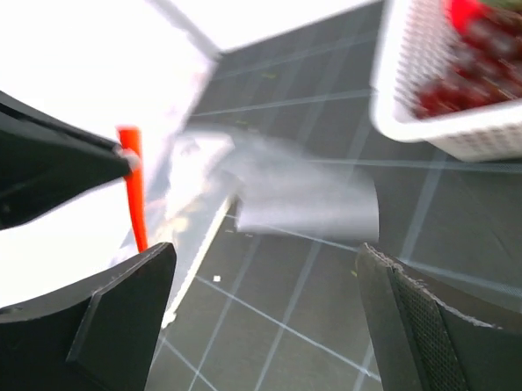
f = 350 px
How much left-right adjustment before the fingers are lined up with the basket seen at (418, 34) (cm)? 14.8 right
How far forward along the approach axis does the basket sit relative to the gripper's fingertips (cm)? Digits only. 26.9
